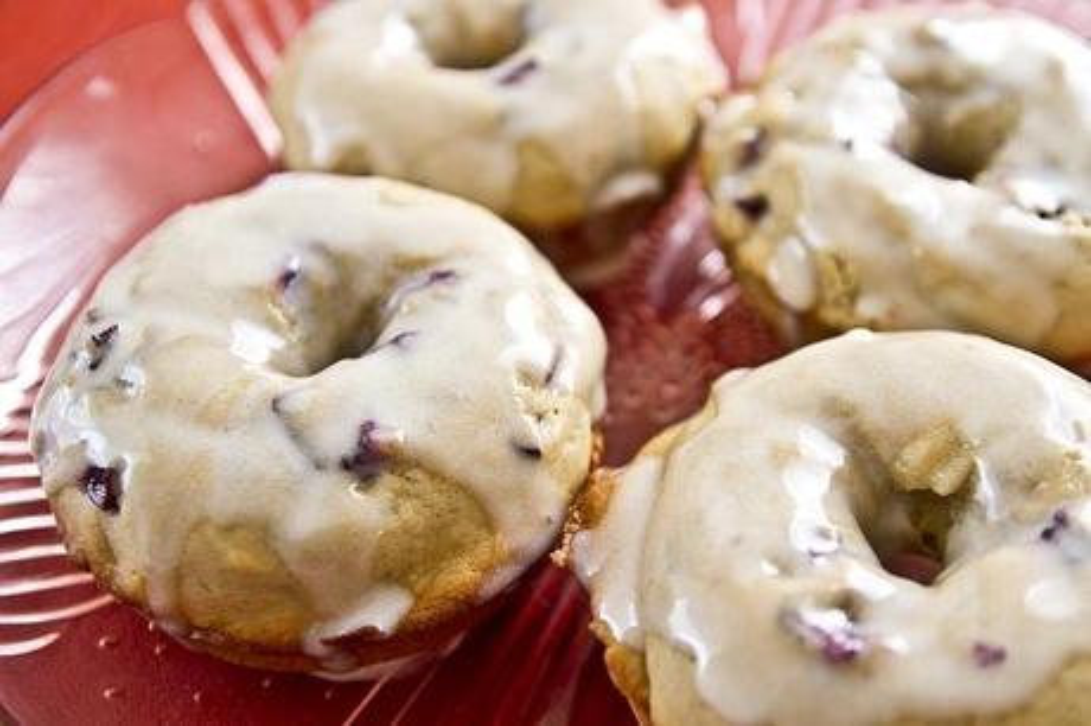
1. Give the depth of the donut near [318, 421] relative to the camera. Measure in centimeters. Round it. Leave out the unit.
35
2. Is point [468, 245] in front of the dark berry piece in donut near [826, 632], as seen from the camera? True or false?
false
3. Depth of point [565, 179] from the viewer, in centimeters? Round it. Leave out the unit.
40
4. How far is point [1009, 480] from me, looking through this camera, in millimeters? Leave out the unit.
340
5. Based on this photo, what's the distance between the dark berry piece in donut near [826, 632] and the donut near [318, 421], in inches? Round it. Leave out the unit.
3
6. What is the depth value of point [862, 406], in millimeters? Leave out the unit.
350
